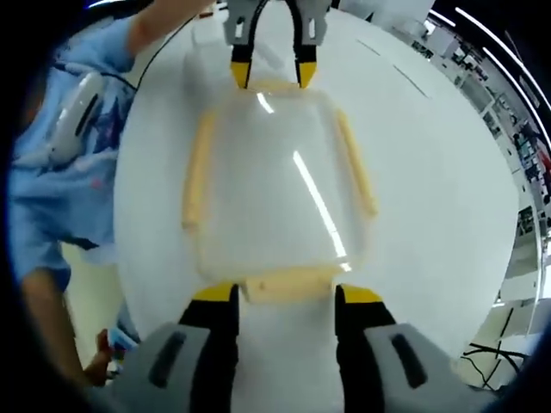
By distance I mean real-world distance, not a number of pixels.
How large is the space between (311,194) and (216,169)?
83 millimetres

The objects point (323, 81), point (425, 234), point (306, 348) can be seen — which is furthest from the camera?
point (323, 81)

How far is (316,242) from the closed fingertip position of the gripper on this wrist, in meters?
0.032

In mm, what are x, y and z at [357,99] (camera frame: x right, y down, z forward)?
(96, -146, 198)

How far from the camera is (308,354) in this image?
105 mm

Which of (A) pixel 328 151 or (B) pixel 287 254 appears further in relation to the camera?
(A) pixel 328 151

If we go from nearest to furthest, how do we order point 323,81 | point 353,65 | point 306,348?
point 306,348, point 323,81, point 353,65

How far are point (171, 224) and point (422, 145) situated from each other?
0.993 ft

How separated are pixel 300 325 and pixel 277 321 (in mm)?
17

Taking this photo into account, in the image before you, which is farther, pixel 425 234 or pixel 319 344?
pixel 425 234

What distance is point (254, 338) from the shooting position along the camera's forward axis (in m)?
0.107

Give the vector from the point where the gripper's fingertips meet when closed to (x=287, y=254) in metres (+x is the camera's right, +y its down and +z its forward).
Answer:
(-0.010, -0.022, 0.002)

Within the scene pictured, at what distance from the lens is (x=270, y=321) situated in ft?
0.369

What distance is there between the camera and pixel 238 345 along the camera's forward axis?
103 mm

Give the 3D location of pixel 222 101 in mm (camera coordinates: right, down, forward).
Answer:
(-73, -123, 174)

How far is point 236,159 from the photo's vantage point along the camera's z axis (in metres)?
0.151

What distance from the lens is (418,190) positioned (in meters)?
0.160

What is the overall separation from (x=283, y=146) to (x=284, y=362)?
18.4 cm

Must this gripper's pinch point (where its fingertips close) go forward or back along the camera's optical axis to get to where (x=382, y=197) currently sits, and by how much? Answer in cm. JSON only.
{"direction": "forward", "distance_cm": 2.4}

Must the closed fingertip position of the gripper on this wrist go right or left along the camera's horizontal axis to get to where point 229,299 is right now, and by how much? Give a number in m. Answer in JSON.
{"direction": "left", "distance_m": 0.041}

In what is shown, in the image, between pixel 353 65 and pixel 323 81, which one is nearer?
pixel 323 81

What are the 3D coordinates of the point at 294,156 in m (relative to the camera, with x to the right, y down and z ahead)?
(0.007, -0.046, 0.156)

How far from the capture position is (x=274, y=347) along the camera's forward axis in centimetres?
10.6

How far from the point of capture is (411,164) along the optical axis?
170 mm

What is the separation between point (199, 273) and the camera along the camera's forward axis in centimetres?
11.9

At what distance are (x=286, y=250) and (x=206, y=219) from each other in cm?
6.6

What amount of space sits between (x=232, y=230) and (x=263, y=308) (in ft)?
0.205
